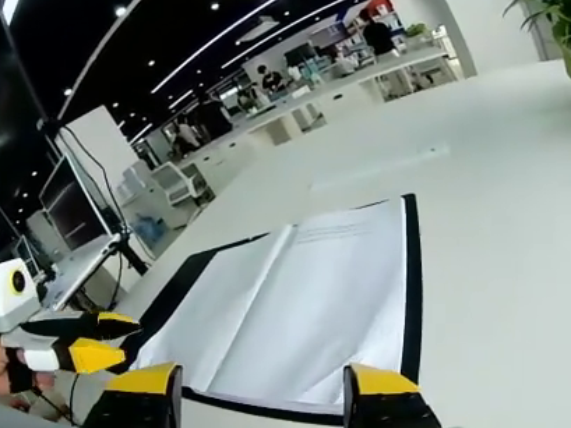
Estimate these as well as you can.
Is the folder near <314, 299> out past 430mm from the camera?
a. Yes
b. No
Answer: b
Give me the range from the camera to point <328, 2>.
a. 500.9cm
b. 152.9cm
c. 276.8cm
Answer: a
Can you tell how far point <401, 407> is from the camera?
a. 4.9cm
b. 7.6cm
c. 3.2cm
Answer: b
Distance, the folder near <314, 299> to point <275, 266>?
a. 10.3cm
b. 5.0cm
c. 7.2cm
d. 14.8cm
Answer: a
